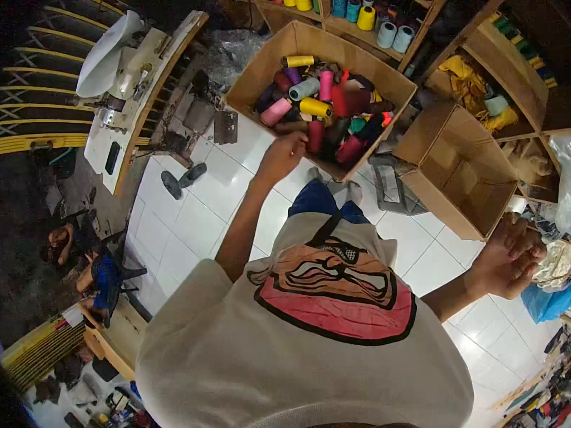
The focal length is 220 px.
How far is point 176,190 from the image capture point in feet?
5.285

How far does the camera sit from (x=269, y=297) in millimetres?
231

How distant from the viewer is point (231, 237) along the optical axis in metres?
0.407

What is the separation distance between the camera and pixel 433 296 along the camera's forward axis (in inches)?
11.33

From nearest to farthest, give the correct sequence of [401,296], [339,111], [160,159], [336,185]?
[401,296] → [339,111] → [336,185] → [160,159]

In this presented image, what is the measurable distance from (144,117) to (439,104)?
1212 mm

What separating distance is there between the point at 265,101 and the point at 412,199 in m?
0.674

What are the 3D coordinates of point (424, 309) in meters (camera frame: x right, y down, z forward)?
(0.183, 0.128, 0.230)

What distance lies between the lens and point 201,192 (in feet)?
5.096

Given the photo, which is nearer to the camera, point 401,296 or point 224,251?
point 401,296

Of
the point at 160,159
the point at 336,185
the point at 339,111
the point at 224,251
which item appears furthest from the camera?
the point at 160,159

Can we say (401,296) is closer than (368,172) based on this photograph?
Yes

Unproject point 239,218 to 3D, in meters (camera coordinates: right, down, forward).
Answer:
(-0.088, 0.009, 0.415)

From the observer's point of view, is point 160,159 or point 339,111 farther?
point 160,159

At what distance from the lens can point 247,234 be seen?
16.57 inches

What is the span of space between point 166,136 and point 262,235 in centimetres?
111.9

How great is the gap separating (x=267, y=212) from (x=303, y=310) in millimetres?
1258

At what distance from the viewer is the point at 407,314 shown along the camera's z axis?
0.756 feet

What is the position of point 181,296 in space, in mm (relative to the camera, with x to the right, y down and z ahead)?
(-133, 102, 242)

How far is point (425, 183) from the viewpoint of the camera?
526mm

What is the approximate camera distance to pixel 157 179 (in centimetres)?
162.5

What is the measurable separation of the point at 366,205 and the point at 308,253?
103.3cm

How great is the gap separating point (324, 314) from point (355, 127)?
2.131 ft
